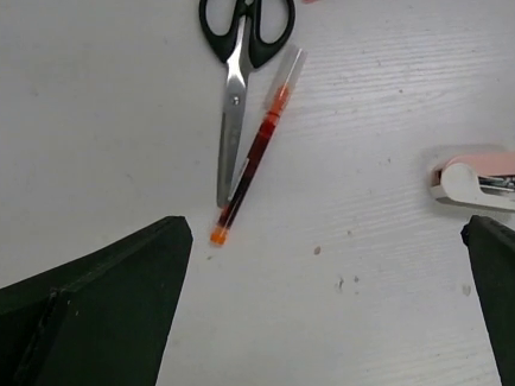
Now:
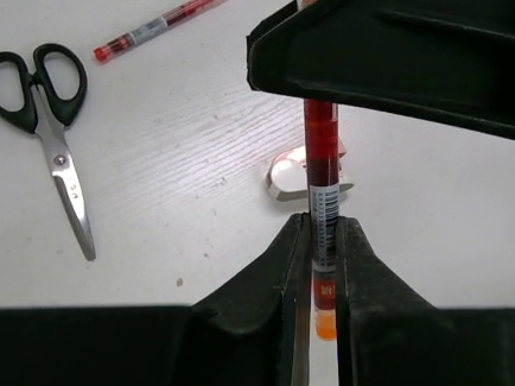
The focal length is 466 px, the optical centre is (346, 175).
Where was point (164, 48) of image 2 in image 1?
[371, 1]
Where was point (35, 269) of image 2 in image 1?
[195, 193]
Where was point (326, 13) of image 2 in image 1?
moved
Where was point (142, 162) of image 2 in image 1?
[317, 118]
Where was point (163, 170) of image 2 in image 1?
[334, 132]
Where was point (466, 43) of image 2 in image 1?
moved
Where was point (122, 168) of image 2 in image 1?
[297, 118]
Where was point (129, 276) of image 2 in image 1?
[274, 229]
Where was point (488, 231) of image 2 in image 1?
out of view
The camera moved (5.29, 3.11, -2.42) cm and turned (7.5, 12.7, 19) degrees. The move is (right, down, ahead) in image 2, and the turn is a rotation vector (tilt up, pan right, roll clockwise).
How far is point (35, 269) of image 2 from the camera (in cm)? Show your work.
Match in image 1: (195, 193)
Lens distortion: small
Without the rotation = (195, 193) rotated by (-7.5, -12.7, -19) degrees = (94, 332)
Parallax in y = 332 − 269 = 63 px
Pixels from centre = 332 − 175 = 157 px
Depth = (focal length × move down − pixels from centre × move ahead) ÷ parallax = (466 × 3.11 − 157 × (-2.42)) ÷ 63 = (1449.26 − (-379.94)) ÷ 63 = 1829.2 ÷ 63 = 29.0 cm
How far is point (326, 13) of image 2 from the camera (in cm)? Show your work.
Match in image 1: it moved, so can't triangulate
Depth ≈ 11.4 cm
